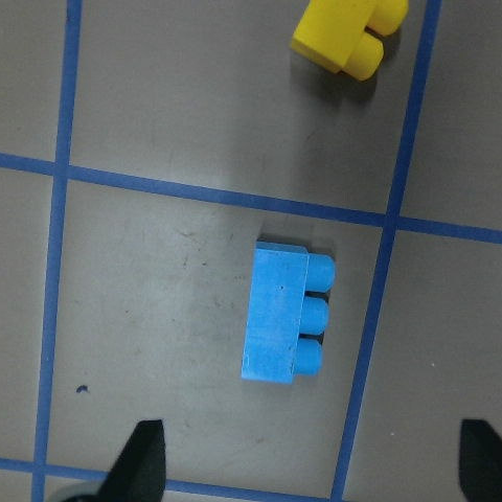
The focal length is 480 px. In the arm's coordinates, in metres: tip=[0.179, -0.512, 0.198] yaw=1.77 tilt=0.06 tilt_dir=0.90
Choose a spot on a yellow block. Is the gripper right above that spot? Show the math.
Yellow block: pixel (332, 37)
Spot straight below the gripper: (287, 295)
Error right in the picture: about 0.031 m
Error up in the picture: about 0.166 m
Picture right, in the arm's axes = (cos(yaw), sin(yaw)) = (cos(1.77), sin(1.77)) = (-0.198, 0.980)
Picture up, in the arm's axes = (-sin(yaw), cos(yaw)) = (-0.980, -0.198)
Move = error right * picture right + error up * picture up = 0.031 * (-0.198, 0.980) + 0.166 * (-0.980, -0.198) = (-0.169, -0.002) m
New position = tip + move = (0.179, -0.512) + (-0.169, -0.002) = (0.010, -0.514) m
Length of the move = sqrt((-0.169)^2 + (-0.002)^2) = 0.169 m
Lined up (within 0.02 m)? 0.169 >= 0.02, so no
